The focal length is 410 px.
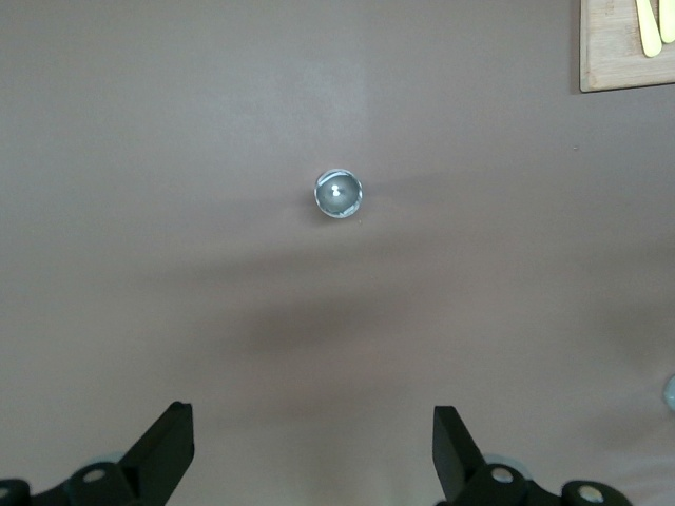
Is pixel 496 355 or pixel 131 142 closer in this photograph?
pixel 131 142

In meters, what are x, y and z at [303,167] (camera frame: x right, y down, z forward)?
(-0.047, -0.112, 0.508)

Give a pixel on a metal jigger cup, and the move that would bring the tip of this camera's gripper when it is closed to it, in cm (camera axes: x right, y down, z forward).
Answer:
(339, 193), offset (0.8, -13.3, 28.7)

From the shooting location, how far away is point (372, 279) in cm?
55.1

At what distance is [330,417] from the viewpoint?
592mm

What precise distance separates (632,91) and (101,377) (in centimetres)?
79.8

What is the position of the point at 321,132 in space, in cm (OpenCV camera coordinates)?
(-2.5, -15.3, 50.1)

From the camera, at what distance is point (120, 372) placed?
543mm

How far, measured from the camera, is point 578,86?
0.522 m

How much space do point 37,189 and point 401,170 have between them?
0.441m

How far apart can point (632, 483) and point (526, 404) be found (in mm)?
261

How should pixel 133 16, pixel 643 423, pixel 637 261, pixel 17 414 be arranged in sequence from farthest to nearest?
pixel 643 423, pixel 637 261, pixel 17 414, pixel 133 16

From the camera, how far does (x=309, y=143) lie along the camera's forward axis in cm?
50.3

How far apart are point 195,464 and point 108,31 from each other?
1.870 feet

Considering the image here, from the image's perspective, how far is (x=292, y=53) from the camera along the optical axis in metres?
0.477

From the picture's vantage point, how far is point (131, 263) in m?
0.512

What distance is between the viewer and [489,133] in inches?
20.61
